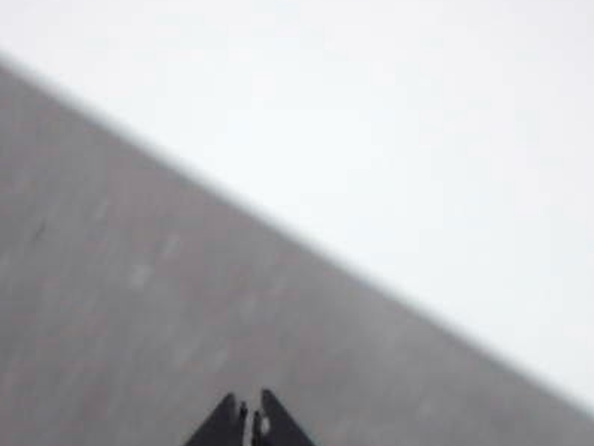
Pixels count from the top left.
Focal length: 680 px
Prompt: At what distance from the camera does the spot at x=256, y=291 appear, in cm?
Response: 59.0

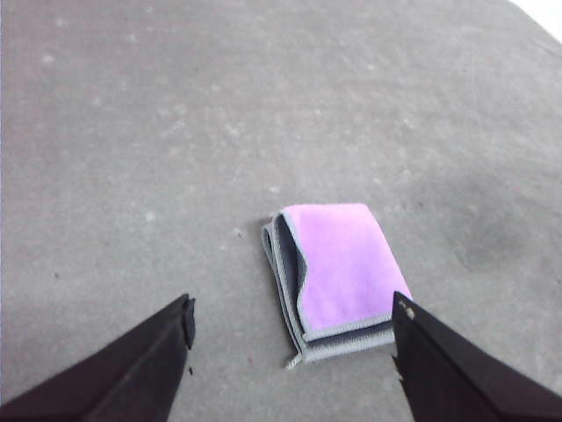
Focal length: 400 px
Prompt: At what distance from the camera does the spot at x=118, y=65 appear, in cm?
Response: 46.3

